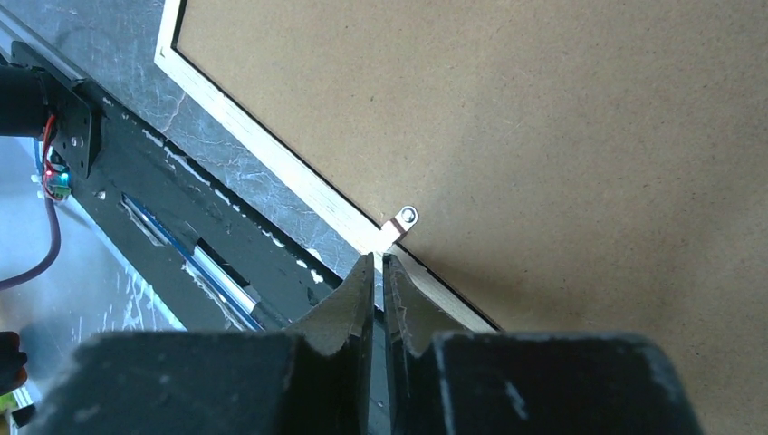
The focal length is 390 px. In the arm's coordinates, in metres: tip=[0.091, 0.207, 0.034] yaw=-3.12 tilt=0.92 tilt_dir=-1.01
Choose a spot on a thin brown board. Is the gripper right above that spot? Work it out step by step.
Thin brown board: at (555, 120)
Going straight down, the gripper lands at: (402, 254)
Offset right in the picture ≈ 0.057 m
Offset up in the picture ≈ 0.051 m
Picture right, in the arm's axes = (cos(yaw), sin(yaw)) = (cos(-3.12), sin(-3.12)) = (-1.000, -0.022)
Picture up, in the arm's axes = (-sin(yaw), cos(yaw)) = (0.022, -1.000)
Move = offset right · picture right + offset up · picture up = 0.057 · (-1.000, -0.022) + 0.051 · (0.022, -1.000) = (-0.056, -0.052) m
New position = tip + move = (0.091, 0.207) + (-0.056, -0.052) = (0.035, 0.155) m
Length of the move = √((-0.056)² + (-0.052)²) = 0.076 m
Lined up (within 0.02 m)? 0.076 ≥ 0.02, so no
